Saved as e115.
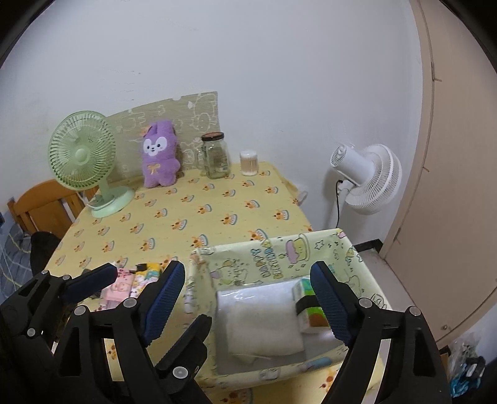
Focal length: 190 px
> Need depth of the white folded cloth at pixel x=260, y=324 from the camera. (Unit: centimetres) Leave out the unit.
21.4
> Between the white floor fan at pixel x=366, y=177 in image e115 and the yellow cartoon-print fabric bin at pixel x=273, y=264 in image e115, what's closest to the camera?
yellow cartoon-print fabric bin
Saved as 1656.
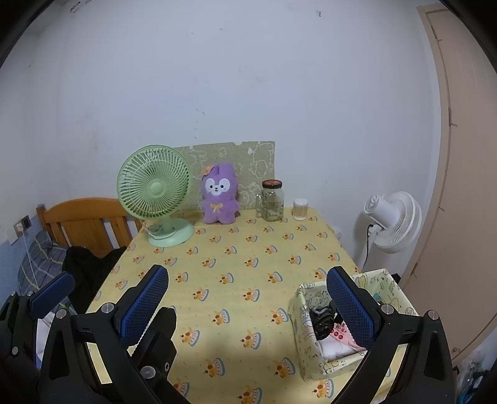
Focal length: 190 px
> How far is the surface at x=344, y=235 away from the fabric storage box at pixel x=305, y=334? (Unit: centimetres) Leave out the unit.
80.2
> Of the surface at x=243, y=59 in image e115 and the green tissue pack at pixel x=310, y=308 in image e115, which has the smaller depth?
green tissue pack at pixel x=310, y=308 in image e115
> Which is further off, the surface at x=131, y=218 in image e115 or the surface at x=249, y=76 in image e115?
surface at x=249, y=76 in image e115
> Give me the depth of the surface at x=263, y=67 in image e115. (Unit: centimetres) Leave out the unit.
51.8
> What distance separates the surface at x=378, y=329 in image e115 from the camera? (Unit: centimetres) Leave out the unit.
5.2
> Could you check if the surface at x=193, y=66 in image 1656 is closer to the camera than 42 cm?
No.
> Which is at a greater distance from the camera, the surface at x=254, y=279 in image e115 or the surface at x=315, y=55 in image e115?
surface at x=315, y=55 in image e115
